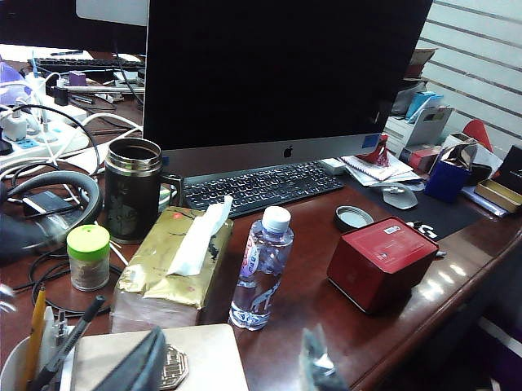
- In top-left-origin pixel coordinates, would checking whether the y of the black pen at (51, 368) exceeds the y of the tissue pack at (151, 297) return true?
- Yes.
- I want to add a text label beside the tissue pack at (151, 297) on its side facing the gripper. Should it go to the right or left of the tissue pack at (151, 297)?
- Right.
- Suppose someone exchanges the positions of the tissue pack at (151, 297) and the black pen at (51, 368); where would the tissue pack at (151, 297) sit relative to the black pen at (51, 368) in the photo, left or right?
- Left.
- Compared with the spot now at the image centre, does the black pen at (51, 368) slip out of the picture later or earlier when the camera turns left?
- Later.
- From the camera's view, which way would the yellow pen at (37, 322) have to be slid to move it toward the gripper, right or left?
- Right.
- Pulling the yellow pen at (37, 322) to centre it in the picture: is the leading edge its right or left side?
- Right.
